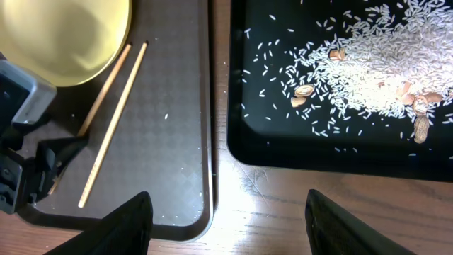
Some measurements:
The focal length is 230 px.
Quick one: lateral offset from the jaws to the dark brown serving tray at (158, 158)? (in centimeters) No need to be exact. 8 left
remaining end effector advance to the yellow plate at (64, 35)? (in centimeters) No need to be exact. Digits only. 22
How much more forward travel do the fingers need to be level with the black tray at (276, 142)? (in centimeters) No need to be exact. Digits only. 16
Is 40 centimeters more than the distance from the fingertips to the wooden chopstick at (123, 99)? Yes
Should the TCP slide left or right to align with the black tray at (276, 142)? right
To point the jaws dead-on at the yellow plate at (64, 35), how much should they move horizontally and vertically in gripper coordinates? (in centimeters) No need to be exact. 20 left and 6 up
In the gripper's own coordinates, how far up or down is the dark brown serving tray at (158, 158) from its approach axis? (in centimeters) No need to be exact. 8 down
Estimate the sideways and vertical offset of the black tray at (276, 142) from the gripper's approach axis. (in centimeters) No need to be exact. 6 right and 5 down
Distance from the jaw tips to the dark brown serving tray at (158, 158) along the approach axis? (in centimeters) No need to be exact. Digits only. 17
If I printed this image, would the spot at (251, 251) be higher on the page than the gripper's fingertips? No
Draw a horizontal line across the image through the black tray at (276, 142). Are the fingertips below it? Yes
